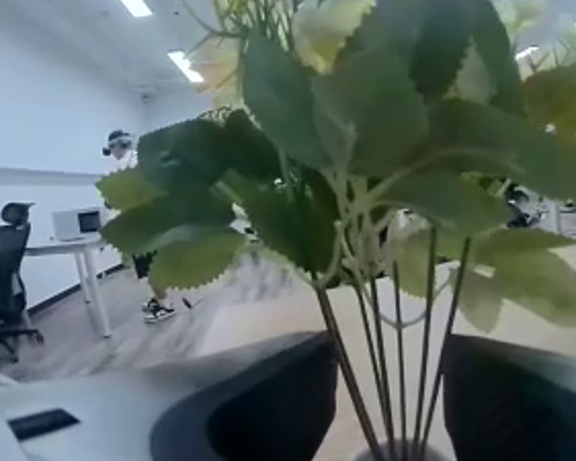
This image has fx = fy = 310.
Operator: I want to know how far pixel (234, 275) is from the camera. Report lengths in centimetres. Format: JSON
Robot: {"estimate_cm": 390.0}
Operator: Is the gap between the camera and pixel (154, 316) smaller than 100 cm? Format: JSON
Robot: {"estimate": false}
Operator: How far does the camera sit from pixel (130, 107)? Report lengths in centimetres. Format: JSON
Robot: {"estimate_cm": 509.8}
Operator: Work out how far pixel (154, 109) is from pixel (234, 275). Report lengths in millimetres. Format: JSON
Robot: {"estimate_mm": 3637}
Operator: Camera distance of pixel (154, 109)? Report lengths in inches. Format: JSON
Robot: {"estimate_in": 218.4}
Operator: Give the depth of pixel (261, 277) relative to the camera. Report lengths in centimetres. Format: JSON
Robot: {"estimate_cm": 365.4}
